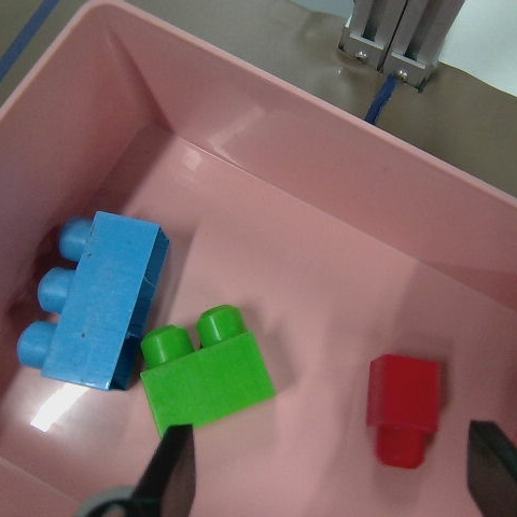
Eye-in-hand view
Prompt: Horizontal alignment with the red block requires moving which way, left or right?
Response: right

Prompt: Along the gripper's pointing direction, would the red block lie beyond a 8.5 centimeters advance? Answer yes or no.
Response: yes

